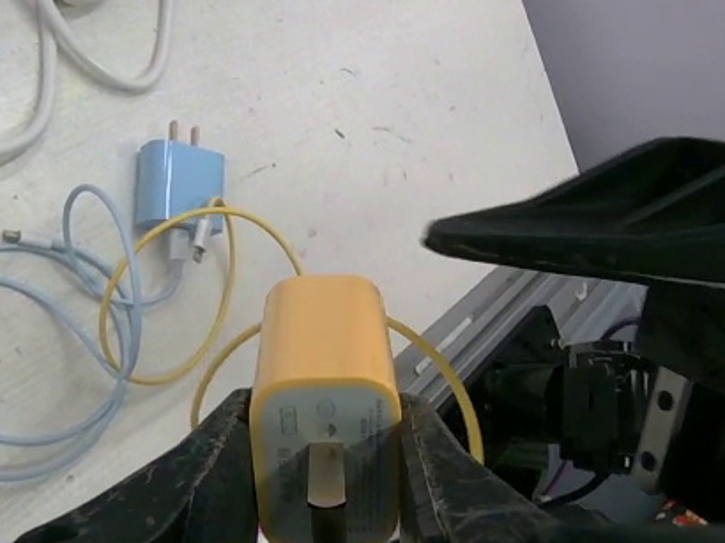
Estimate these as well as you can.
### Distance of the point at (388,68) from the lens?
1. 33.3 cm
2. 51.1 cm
2

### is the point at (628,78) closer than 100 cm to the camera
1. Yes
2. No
1

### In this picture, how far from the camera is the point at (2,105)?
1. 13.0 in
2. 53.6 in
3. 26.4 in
1

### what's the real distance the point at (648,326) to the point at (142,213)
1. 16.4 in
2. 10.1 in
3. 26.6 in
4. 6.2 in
2

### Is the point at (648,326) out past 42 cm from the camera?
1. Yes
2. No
2

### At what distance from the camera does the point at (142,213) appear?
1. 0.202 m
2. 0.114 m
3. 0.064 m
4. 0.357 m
4

